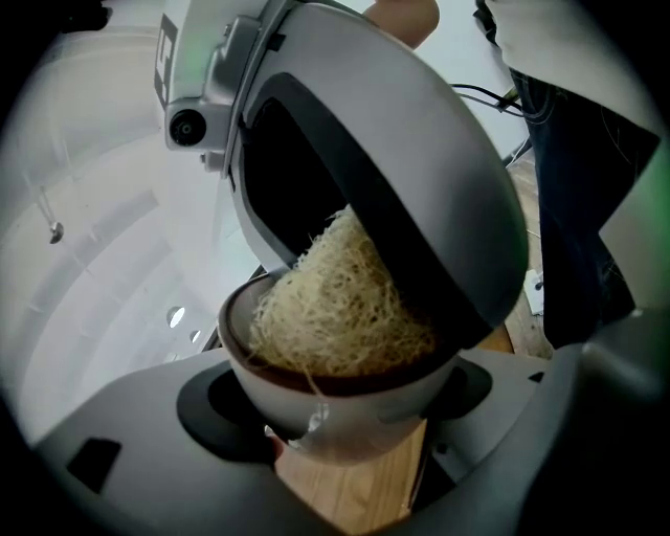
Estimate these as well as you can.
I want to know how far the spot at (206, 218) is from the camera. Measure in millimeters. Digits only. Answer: 2010
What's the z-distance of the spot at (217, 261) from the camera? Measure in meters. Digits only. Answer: 2.864
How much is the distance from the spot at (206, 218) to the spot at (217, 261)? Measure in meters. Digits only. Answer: 1.180
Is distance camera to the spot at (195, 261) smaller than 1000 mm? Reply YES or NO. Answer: NO.
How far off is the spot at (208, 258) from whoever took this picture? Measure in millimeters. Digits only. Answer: 2700
